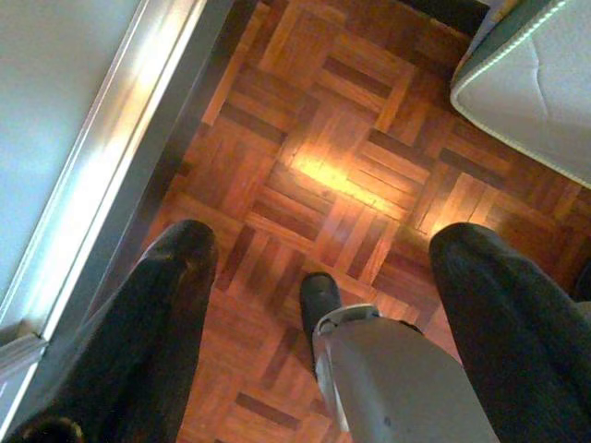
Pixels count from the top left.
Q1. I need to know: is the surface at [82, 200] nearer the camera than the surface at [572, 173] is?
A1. yes

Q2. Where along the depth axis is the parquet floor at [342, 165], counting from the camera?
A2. 0.622 meters

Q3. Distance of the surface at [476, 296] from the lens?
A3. 0.080 meters

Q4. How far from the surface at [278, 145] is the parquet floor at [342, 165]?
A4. 0.110 meters

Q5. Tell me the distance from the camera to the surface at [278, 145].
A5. 0.619 meters

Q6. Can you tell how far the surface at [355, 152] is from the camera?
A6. 0.623 meters

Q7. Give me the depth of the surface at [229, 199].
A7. 0.616 meters

